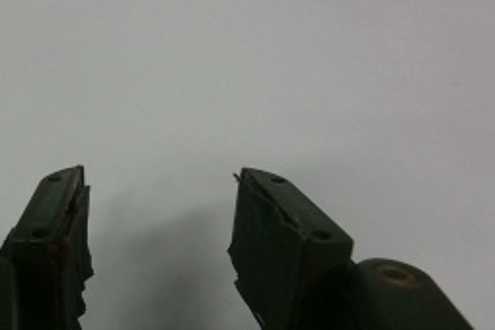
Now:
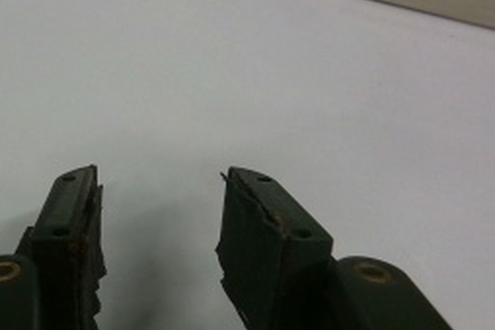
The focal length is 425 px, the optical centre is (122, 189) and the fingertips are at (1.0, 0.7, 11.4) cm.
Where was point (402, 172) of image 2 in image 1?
[487, 178]
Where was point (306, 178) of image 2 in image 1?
[372, 189]
